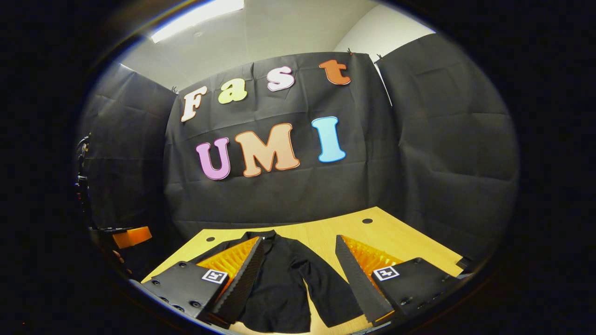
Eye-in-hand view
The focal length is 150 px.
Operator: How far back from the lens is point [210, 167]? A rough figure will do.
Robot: around 92 cm
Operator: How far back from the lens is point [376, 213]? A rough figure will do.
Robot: around 72 cm
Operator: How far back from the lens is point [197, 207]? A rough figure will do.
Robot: around 97 cm
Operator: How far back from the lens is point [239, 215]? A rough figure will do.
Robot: around 95 cm
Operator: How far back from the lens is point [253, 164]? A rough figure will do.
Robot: around 90 cm
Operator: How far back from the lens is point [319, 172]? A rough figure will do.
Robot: around 88 cm
